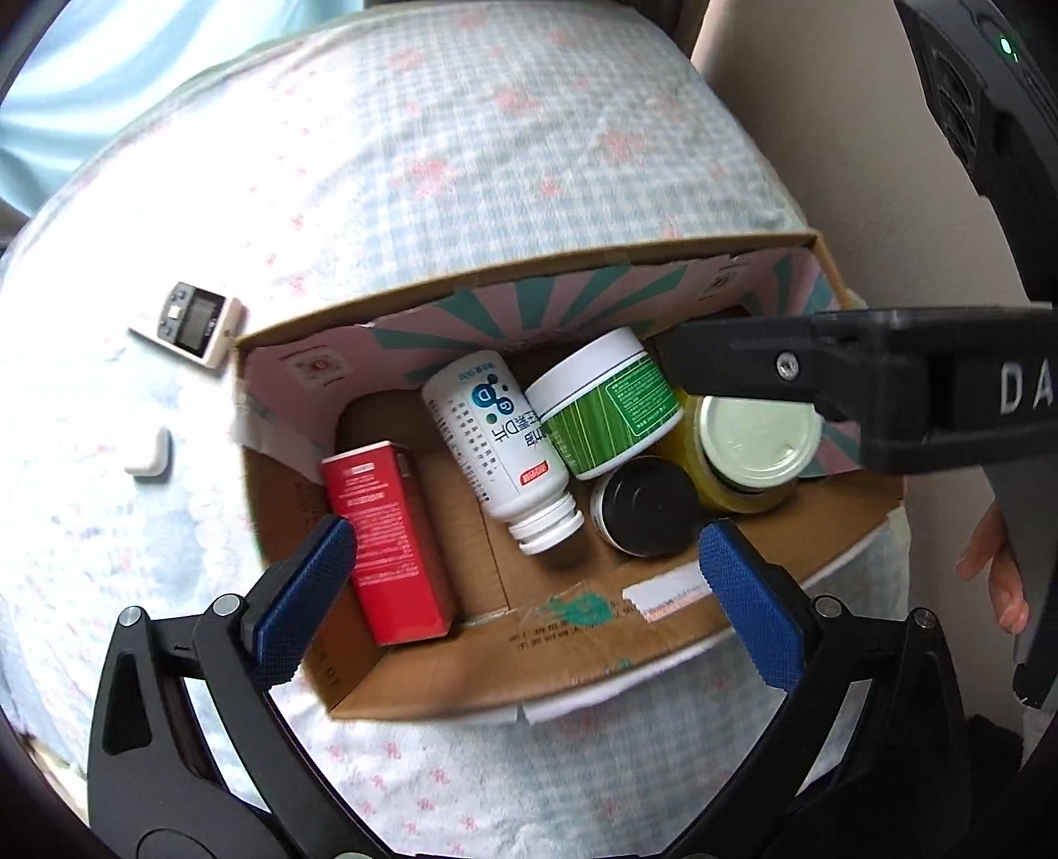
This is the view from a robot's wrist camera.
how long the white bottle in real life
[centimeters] Along its longest axis, the white bottle measures 9.8 centimeters.
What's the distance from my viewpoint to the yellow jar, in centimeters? The scene depth at the yellow jar is 17.1 centimeters.
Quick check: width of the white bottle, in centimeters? The width of the white bottle is 4.2 centimeters.
